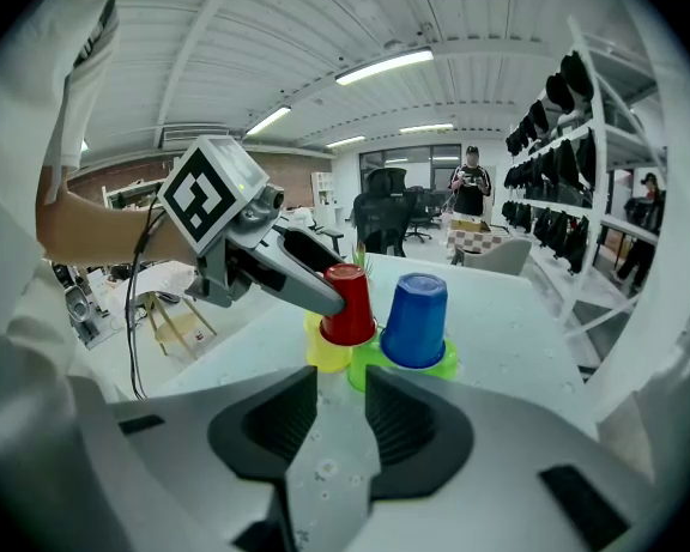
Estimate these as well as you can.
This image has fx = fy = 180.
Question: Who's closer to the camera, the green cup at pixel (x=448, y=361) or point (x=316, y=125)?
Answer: Closer: the green cup at pixel (x=448, y=361)

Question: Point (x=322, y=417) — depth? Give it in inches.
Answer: Approximately 7.3 in.

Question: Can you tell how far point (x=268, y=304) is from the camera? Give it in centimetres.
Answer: Around 189.6 cm.

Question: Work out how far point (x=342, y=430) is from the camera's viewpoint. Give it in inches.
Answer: 6.7 in, roughly.

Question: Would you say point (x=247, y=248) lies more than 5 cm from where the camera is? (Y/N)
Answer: Y

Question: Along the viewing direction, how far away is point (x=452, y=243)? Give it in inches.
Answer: Around 65.9 in.

